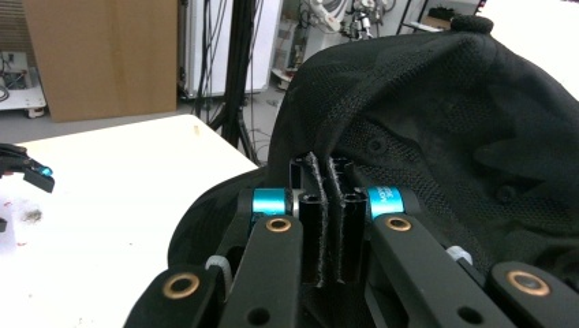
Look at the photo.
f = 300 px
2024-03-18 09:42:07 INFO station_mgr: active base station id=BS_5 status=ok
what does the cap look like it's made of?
it looks like black fabric with mesh panels.
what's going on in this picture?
a black robotic gripper with blue accents is closed in front of a black mesh cap, with a white table and a cluttered lab-like room behind it.
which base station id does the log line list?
BS_5
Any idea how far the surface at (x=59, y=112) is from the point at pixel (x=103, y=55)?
0.4 meters
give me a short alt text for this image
a black gripper holding up close to a black cap beside a white table.
